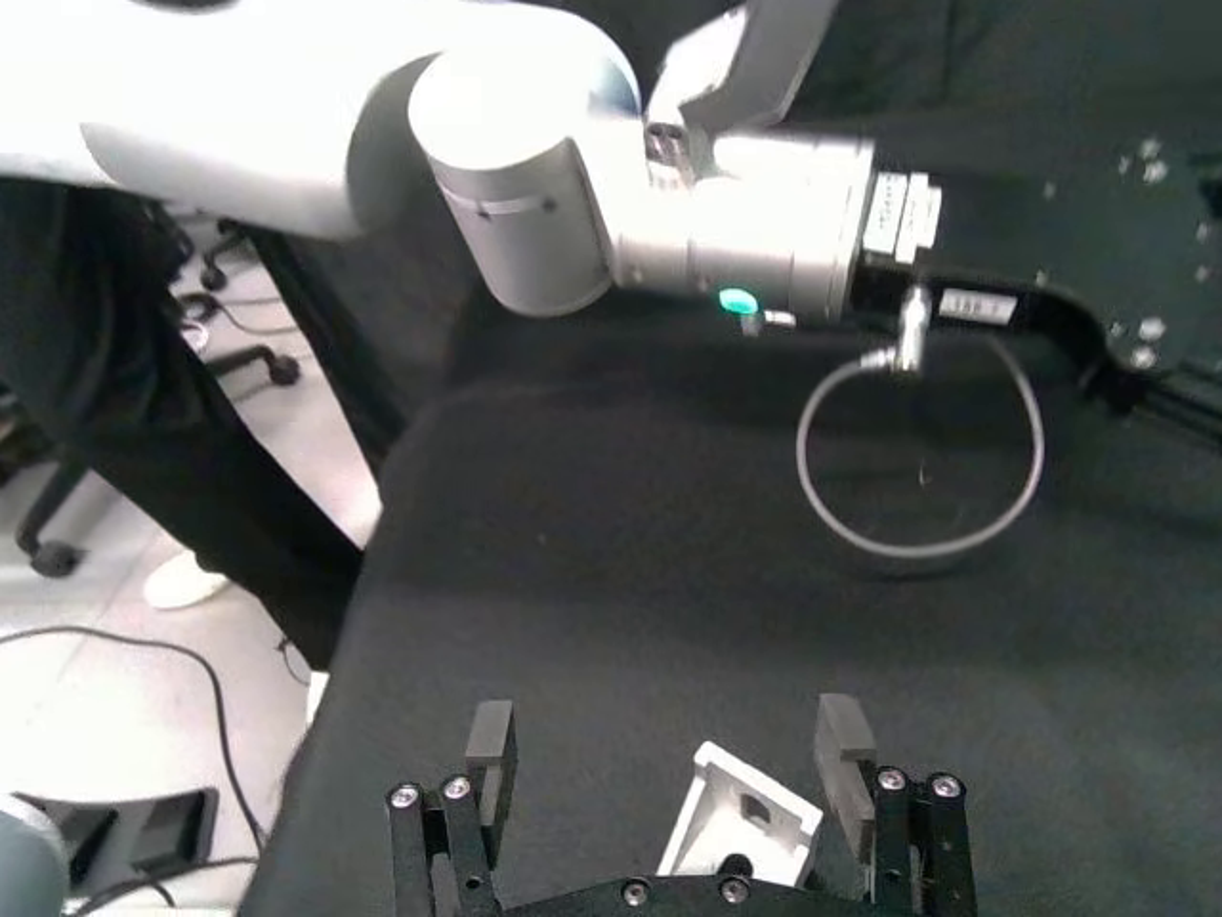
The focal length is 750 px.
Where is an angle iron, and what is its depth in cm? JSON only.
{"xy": [741, 818], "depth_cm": 21.3}
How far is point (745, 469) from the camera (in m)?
0.330
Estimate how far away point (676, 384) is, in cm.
37.6
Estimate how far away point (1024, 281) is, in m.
0.215
